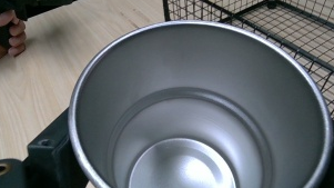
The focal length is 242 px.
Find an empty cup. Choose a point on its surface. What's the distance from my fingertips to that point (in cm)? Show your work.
Where the fingertips would meet: at (184, 108), depth: about 11.2 cm
Empty cup: at (196, 128), depth: about 11.5 cm
Ahead = object depth - fingertip depth = 11.5 - 11.2 = 0.3 cm
Right of the fingertips: about 0.6 cm
Down from the fingertips: about 1.0 cm
Total distance = sqrt(ahead^2 + right^2 + down^2) = sqrt(0.3^2 + 0.6^2 + 1.0^2) = 1.2 cm
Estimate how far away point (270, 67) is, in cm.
8.1
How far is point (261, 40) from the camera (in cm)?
8.0
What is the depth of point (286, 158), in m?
0.08
